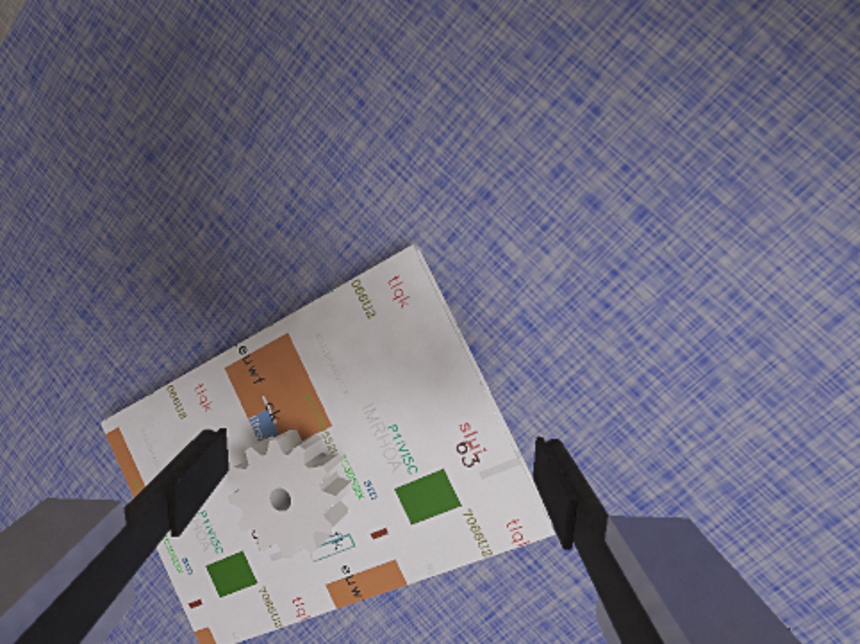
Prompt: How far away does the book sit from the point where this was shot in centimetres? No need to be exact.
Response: 23 cm, roughly.

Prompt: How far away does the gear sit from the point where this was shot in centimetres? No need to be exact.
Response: 23 cm, roughly.

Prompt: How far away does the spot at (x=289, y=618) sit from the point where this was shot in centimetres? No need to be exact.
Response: 26 cm, roughly.

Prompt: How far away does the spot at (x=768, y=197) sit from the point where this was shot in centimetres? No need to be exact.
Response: 19 cm, roughly.

